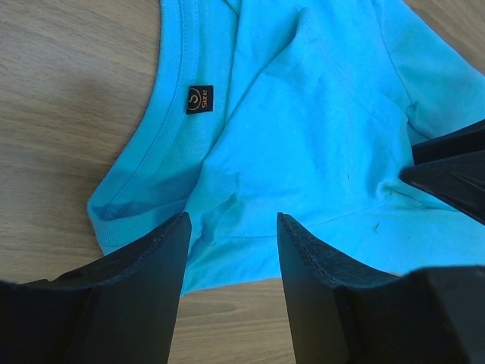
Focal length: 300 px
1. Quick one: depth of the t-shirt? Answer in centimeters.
The camera is 20.9 centimeters from the t-shirt.
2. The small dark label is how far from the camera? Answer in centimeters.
Roughly 17.8 centimeters from the viewpoint.
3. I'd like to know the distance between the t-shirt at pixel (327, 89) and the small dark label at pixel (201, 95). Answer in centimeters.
Around 9.1 centimeters, point to point.
